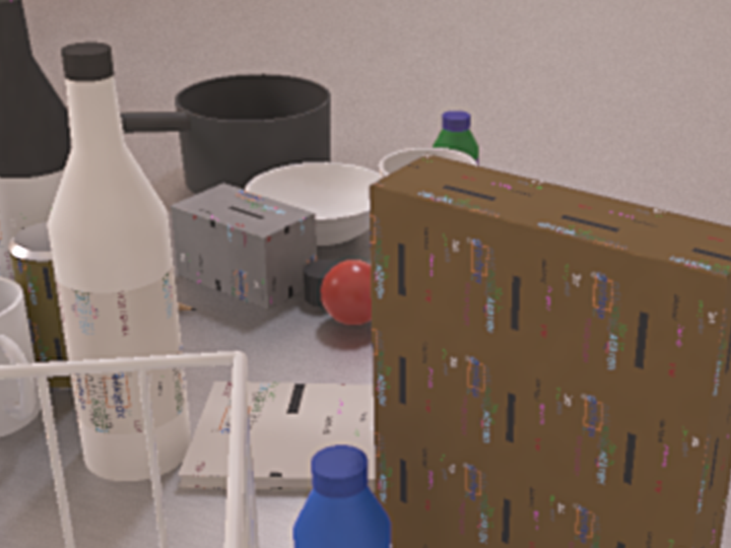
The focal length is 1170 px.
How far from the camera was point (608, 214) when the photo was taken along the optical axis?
1.897ft

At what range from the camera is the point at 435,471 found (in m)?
0.670

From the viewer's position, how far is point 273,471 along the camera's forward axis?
835 mm

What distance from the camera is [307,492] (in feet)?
2.723

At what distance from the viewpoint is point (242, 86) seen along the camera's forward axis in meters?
1.395

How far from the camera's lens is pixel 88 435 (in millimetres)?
844

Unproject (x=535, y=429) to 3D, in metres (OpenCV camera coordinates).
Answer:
(0.090, 0.082, 0.614)

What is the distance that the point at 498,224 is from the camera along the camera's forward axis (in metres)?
0.578

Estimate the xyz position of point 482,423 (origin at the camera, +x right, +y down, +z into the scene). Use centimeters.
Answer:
(6.4, 8.1, 63.5)

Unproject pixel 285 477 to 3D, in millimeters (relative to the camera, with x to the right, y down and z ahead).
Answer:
(-55, 143, 829)

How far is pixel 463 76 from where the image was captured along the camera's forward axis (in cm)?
169.9

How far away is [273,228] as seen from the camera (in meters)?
1.055
